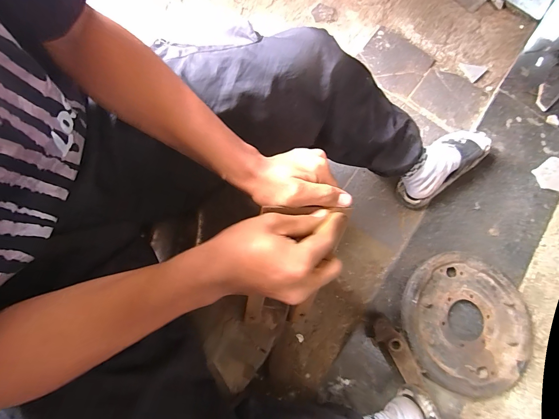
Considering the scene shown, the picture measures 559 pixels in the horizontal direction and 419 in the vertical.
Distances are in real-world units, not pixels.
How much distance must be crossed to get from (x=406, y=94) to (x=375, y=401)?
30.26 inches

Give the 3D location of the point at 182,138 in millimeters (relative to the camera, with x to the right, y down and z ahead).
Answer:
(-108, -79, 321)

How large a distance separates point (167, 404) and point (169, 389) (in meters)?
0.017

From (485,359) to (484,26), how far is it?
0.911 metres

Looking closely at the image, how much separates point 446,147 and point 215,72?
550mm

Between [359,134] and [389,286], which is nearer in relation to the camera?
[359,134]

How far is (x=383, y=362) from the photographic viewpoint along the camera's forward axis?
63.9 cm

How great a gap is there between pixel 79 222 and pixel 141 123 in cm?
14.6

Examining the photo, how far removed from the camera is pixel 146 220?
450mm

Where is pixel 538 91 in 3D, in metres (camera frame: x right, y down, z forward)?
(0.707, -0.322, 0.789)

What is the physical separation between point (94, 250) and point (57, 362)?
15.0 centimetres

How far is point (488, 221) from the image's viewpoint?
0.708 meters

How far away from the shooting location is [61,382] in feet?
0.866

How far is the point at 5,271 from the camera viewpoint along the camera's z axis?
25.7cm

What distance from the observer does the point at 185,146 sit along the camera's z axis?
0.325 meters

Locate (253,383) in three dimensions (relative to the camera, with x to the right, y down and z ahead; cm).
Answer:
(-5.4, 36.3, 60.1)

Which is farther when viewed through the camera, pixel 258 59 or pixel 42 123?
pixel 258 59

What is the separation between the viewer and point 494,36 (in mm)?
843

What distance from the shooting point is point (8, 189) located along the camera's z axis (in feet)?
0.836

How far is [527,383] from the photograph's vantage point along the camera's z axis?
61.6cm

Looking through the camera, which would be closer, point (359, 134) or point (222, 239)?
point (222, 239)

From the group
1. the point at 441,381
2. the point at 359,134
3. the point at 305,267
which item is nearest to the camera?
the point at 305,267

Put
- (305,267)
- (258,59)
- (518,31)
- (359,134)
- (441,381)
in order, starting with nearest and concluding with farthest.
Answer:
(305,267), (258,59), (359,134), (441,381), (518,31)
